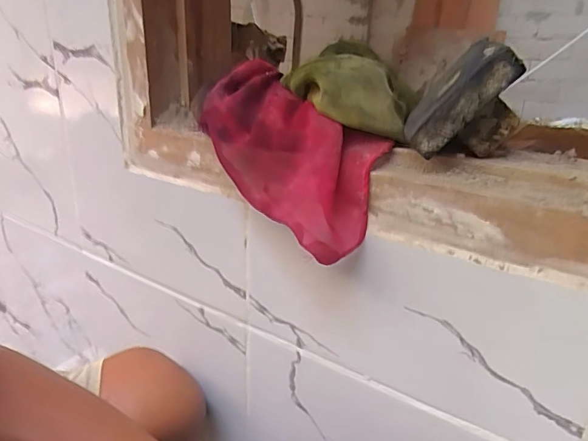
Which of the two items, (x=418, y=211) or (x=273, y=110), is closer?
(x=418, y=211)

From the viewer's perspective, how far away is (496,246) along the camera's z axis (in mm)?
269

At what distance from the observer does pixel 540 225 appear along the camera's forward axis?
0.832ft

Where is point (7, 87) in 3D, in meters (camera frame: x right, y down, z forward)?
(-0.348, -0.161, 0.572)

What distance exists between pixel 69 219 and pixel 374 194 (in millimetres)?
408

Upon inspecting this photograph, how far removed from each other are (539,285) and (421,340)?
8.5cm

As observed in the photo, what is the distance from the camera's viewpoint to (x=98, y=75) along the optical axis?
17.75 inches

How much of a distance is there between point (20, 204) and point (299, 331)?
1.502 feet

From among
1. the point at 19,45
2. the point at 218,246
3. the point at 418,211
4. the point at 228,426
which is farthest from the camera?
the point at 19,45

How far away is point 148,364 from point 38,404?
4.53 inches

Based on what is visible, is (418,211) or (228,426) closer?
(418,211)

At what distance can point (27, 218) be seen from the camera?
0.62m

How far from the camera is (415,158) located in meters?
0.32

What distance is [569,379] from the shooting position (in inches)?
10.47

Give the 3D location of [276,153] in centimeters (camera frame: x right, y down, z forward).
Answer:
(-1.3, -4.9, 34.6)

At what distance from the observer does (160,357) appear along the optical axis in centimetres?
45.2

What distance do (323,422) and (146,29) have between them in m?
0.37

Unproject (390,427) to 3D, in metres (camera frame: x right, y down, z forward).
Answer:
(0.072, 0.155, 0.352)

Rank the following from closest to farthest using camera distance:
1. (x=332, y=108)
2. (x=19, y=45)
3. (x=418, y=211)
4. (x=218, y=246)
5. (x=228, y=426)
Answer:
1. (x=418, y=211)
2. (x=332, y=108)
3. (x=218, y=246)
4. (x=228, y=426)
5. (x=19, y=45)

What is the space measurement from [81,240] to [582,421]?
20.16 inches

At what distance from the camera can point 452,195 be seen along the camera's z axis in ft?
0.92

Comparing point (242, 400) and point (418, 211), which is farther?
point (242, 400)

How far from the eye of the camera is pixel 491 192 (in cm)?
27.2
